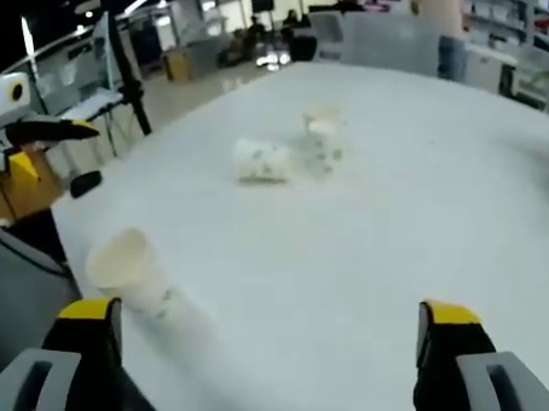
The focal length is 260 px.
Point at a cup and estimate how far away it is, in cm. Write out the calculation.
Location: (258, 161)
Edges: (233, 160), (292, 160)
Size in the image = 292 - 233 = 59 px
Real size ≈ 9.2 cm
Depth = focal length · real size / size in the image = 260 · 9.2 / 59 = 40.5 cm
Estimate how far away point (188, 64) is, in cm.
460.5
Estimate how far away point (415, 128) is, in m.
0.495
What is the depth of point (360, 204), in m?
0.344
